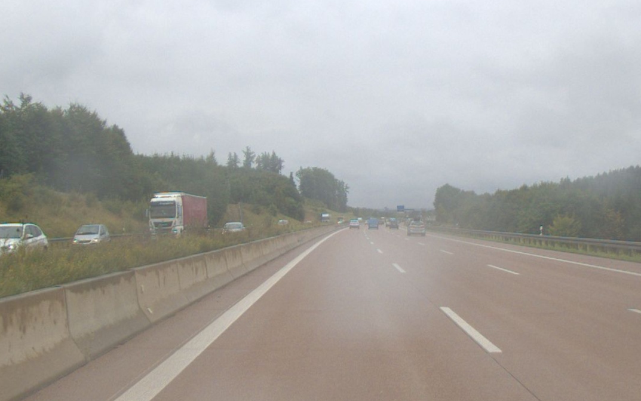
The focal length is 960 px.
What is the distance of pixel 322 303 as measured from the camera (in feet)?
58.6

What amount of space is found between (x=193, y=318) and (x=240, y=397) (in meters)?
6.49

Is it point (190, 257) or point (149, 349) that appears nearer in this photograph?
point (149, 349)

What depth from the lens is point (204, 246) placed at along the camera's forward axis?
21.5 metres

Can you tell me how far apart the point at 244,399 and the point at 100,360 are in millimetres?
2868

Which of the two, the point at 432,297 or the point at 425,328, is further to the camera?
the point at 432,297

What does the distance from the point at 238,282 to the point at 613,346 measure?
43.2 feet

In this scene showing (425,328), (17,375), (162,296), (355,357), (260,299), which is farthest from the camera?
(260,299)

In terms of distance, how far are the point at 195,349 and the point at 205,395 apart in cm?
302

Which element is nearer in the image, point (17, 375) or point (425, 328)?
point (17, 375)

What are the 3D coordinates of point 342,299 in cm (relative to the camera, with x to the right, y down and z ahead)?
(43, 183, 1858)

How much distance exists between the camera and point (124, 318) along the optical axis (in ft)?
41.3

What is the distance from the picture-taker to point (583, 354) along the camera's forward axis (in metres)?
11.2

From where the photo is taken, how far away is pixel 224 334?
42.6 ft

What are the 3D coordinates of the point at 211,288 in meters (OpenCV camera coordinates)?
(-2.23, 1.74, 19.96)

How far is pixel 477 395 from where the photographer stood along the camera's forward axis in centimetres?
848

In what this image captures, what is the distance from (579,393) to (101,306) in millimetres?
5792

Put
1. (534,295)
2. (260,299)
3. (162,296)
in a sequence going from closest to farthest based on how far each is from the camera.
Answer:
(162,296) → (260,299) → (534,295)

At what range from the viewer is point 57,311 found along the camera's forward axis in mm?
9862

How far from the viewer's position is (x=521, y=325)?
1437cm

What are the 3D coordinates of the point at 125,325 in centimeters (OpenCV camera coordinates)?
(-248, 152, 1237)

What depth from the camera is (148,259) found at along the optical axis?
1537 centimetres

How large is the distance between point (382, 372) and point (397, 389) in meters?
1.19
